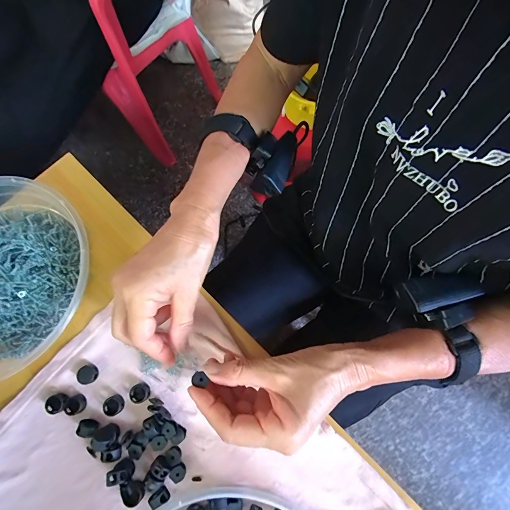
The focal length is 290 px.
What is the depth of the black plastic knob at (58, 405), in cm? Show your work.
Opposite edges: (45, 403), (66, 402)
True size ≈ 2.0 cm
Apparent size = √((66 − 45)² + (403 − 402)²) = 21 px
Depth = focal length × true size ÷ apparent size = 290 × 2.0 ÷ 21 = 27.6 cm
